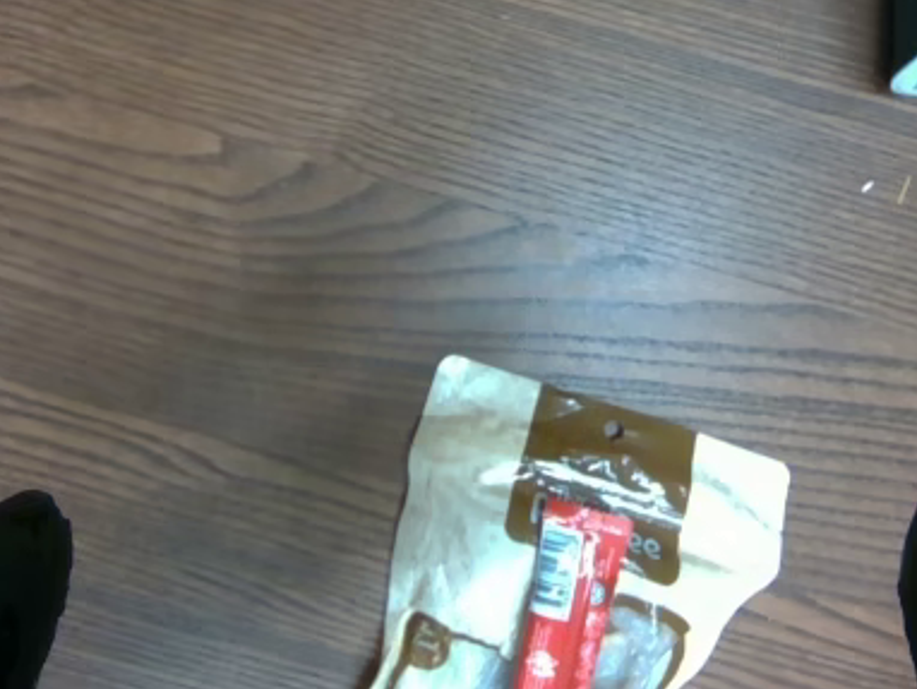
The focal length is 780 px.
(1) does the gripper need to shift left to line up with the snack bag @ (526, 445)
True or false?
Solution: false
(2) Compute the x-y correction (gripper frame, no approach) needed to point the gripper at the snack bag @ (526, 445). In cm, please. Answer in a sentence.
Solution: The gripper should go 2 cm to the right and 13 cm down.
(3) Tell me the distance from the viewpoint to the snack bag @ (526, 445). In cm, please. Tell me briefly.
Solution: About 32 cm from the camera.
